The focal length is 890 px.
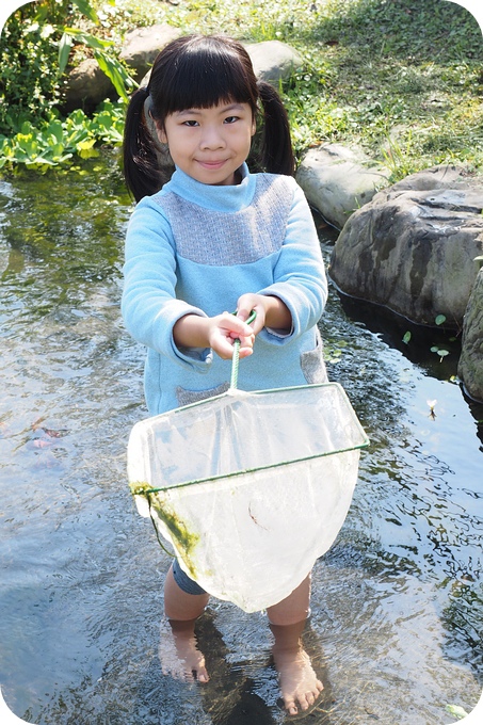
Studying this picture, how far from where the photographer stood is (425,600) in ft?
8.50

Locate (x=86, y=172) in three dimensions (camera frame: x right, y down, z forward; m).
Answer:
(-1.12, -1.38, 6.45)

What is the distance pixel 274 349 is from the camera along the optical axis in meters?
2.18

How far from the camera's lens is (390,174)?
5.17 metres

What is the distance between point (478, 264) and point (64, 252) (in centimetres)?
240

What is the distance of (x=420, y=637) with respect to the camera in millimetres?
2469

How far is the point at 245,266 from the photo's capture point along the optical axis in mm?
2195

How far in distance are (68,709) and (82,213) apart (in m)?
3.95

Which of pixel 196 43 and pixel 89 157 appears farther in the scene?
pixel 89 157

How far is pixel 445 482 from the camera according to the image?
10.2 ft

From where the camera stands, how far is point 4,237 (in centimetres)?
536

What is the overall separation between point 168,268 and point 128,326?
6.9 inches

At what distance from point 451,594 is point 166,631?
0.83 meters

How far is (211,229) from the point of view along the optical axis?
220 centimetres

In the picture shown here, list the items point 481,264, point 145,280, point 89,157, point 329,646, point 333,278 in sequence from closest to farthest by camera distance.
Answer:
point 145,280 → point 329,646 → point 481,264 → point 333,278 → point 89,157

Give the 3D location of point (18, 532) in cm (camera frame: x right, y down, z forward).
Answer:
(-73, 56, 293)

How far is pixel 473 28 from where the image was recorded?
22.9ft

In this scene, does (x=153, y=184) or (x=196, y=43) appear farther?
(x=153, y=184)

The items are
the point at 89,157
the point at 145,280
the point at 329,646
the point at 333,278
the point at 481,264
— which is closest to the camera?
the point at 145,280

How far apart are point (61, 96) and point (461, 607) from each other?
609 cm

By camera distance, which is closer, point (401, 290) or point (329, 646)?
point (329, 646)

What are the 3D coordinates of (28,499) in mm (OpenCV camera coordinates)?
(-738, 474, 3084)

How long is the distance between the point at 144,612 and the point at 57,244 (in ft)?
10.3
